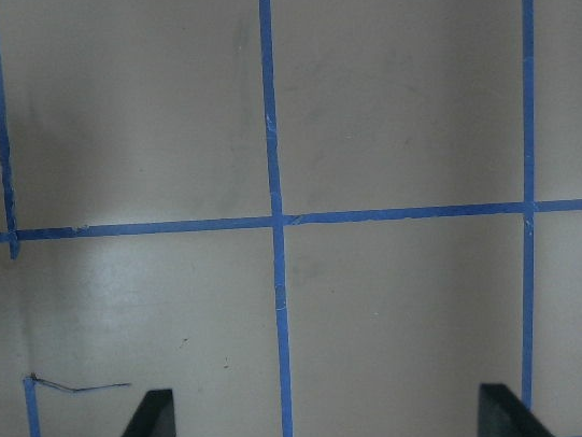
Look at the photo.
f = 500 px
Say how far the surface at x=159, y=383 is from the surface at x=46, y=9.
14.2in
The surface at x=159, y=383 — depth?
19.1in
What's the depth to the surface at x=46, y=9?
17.2in
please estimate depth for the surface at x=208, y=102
17.8in
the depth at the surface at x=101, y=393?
19.0in
